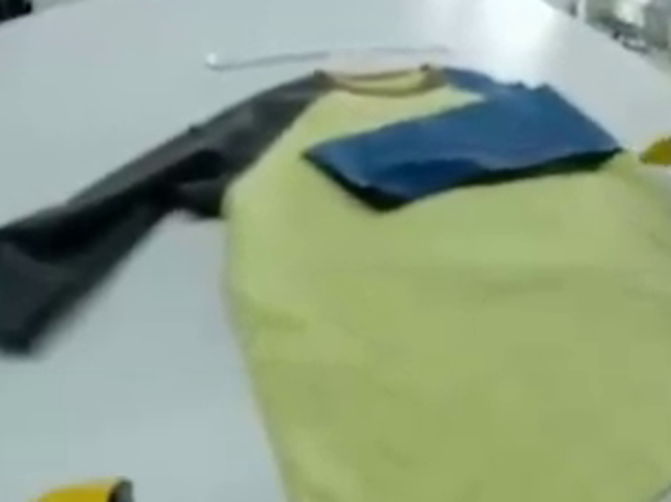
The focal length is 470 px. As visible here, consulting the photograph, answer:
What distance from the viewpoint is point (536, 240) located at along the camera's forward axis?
0.28 m

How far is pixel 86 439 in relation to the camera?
179 millimetres

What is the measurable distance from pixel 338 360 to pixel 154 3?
761 mm

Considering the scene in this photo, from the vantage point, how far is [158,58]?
0.49 m

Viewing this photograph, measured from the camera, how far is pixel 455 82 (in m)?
0.45

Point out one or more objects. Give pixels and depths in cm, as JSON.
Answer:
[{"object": "yellow shirt", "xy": [492, 323], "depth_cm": 23.1}]

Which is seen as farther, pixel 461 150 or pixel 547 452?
pixel 461 150

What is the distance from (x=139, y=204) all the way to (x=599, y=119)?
17.72 inches

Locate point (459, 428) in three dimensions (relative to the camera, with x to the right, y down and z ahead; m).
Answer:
(0.053, 0.078, 0.189)

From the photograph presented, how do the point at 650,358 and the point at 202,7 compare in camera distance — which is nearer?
the point at 650,358

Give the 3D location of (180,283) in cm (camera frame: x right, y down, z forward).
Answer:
(-8.6, 1.7, 24.8)

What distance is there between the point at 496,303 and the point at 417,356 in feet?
0.19

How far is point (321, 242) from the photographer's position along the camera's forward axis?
10.70 inches

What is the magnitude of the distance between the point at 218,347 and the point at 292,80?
29.7 cm

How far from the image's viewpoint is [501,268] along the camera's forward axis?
26.0 centimetres

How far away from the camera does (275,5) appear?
65.2cm

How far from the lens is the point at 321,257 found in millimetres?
263
